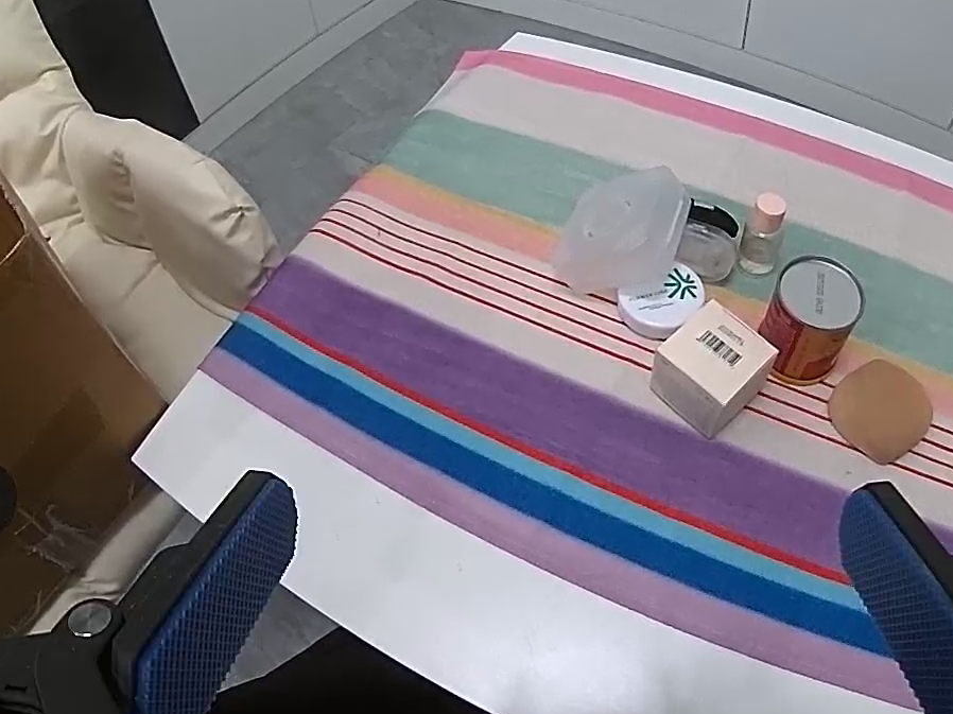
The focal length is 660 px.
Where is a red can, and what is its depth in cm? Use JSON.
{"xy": [811, 317], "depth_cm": 34.8}
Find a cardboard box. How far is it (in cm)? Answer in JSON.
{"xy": [27, 379], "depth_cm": 27.5}
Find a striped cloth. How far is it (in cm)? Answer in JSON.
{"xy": [421, 341], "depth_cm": 41.6}
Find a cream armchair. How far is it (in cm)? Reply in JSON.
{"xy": [162, 245], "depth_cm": 48.5}
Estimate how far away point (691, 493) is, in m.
0.348
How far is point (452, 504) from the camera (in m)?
0.349
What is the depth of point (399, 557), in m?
0.330
